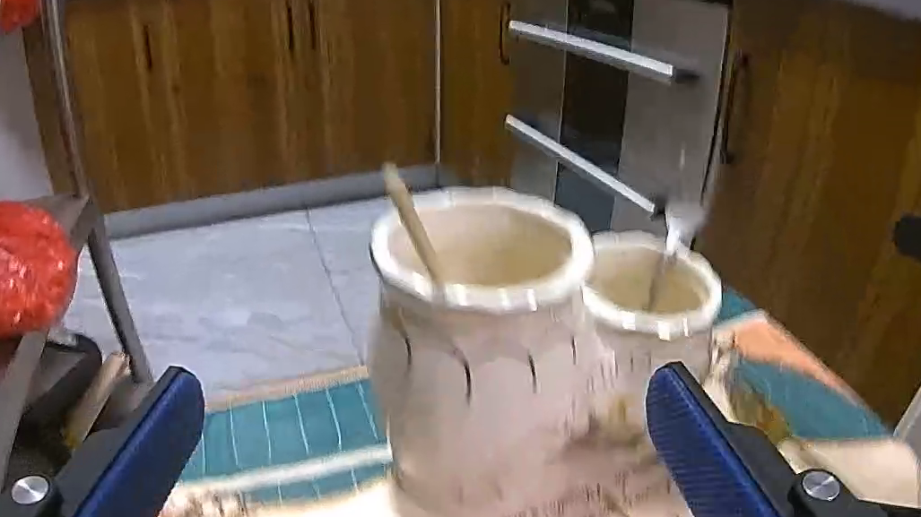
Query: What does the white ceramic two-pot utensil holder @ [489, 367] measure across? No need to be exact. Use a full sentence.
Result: Side to side, the width of the white ceramic two-pot utensil holder @ [489, 367] is about 0.09m.
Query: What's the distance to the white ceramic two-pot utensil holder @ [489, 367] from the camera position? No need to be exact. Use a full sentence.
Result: Measured from the camera, the white ceramic two-pot utensil holder @ [489, 367] is 0.18m away.
